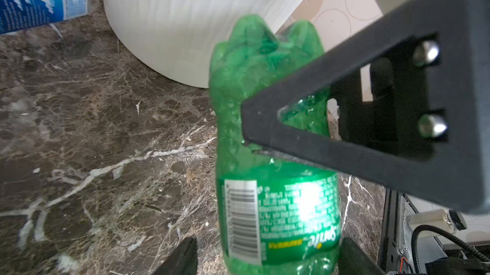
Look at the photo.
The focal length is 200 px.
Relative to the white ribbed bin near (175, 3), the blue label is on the left in the image.
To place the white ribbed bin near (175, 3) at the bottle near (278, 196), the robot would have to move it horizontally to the right in the image.
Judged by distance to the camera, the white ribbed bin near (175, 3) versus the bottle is farther.
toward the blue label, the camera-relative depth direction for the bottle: farther
